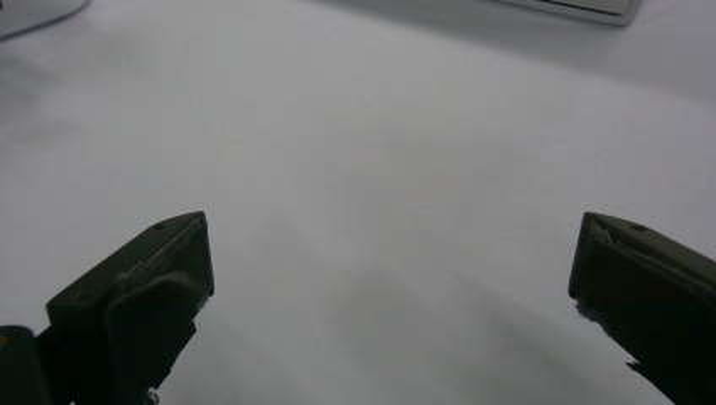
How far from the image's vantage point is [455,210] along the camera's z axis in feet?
0.483

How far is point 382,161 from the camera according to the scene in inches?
6.56

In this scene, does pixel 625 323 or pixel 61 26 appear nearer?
pixel 625 323

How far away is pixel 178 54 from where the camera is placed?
24.1 cm

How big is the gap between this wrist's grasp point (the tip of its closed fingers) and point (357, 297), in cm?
3.6

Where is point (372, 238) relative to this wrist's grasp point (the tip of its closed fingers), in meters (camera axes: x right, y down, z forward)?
(-0.003, 0.008, 0.033)

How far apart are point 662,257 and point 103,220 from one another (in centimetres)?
20.2

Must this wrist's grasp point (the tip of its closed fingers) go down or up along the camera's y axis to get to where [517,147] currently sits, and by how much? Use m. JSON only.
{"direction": "up", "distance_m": 0.030}

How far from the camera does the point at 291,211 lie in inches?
6.24

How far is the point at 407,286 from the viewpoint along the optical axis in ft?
0.436

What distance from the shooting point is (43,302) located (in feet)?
0.491

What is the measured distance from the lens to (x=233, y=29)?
0.819ft

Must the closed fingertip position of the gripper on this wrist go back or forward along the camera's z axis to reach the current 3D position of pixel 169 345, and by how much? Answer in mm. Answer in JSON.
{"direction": "back", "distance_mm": 42}

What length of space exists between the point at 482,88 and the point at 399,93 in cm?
4.1

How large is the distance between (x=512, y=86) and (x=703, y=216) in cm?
9.3

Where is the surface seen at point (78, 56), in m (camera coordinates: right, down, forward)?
(-0.197, -0.103, 0.257)

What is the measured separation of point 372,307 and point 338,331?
0.014 meters

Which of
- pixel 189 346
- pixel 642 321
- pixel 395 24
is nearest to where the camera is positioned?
pixel 642 321

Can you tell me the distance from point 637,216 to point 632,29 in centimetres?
12.0

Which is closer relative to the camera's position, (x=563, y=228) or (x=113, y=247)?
(x=563, y=228)

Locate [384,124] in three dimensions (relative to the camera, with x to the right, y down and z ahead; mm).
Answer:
(13, -38, 180)

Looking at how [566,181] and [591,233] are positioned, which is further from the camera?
[566,181]

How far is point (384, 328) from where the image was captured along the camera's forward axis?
126 millimetres

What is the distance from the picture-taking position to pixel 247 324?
13.3 cm

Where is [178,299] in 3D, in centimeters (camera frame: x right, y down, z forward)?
(-3.5, 1.9, 7.2)

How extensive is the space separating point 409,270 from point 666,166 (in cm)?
11.1

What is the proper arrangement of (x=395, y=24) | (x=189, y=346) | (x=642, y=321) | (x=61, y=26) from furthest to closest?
(x=61, y=26)
(x=395, y=24)
(x=189, y=346)
(x=642, y=321)
